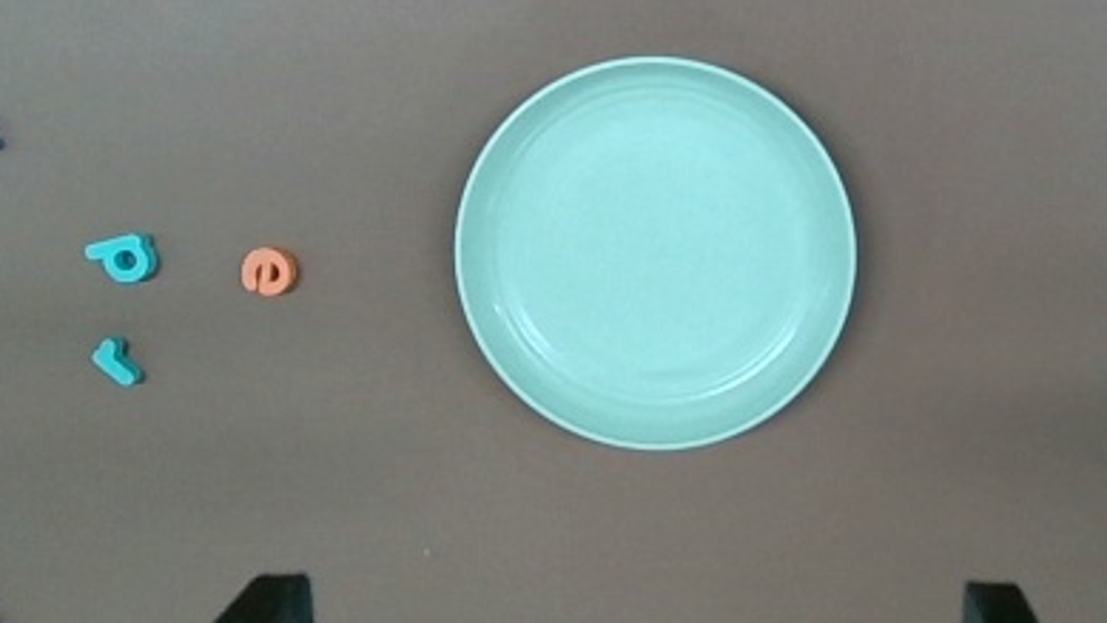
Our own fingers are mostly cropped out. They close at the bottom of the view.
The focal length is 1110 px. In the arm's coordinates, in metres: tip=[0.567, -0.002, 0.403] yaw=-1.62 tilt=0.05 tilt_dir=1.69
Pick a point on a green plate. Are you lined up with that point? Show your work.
Green plate: at (653, 229)
Where the gripper would land: (728, 225)
Offset right in the picture ≈ -0.039 m
Offset up in the picture ≈ -0.001 m
Picture right, in the arm's axes = (cos(yaw), sin(yaw)) = (cos(-1.62), sin(-1.62)) = (-0.049, -0.999)
Picture up, in the arm's axes = (-sin(yaw), cos(yaw)) = (0.999, -0.049)
Move = offset right × picture right + offset up × picture up = -0.039 × (-0.049, -0.999) + (-0.001) × (0.999, -0.049) = (0.001, 0.039) m
New position = tip + move = (0.567, -0.002) + (0.001, 0.039) = (0.568, 0.037) m
Length of the move = √(0.001² + 0.039²) = 0.039 m
Lined up (within 0.02 m)? 0.039 ≥ 0.02, so no
